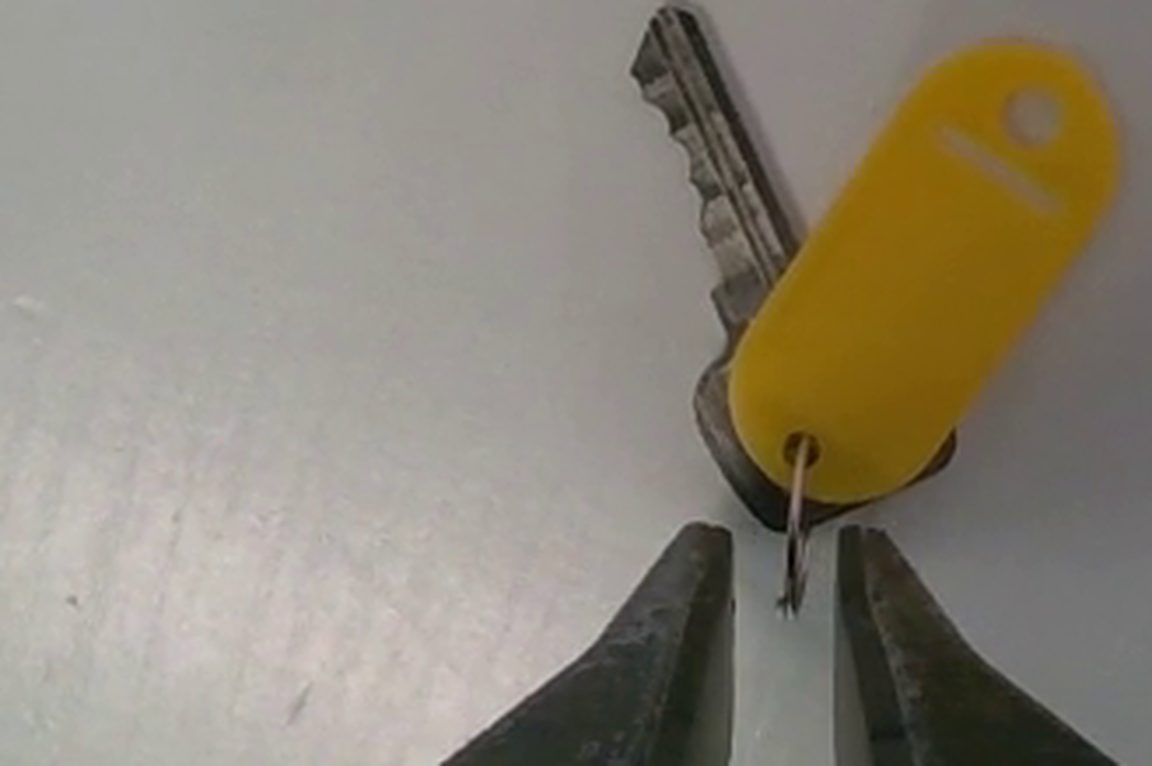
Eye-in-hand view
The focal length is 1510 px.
Query: Determine whether the glossy yellow-capped key is narrower than 1 centimeter.
Result: No.
Query: How far into the scene is the glossy yellow-capped key, counting from the camera, in centimeters?
Result: 14.4 centimeters.
Query: Length of the glossy yellow-capped key, in centimeters?
Result: 4.9 centimeters.
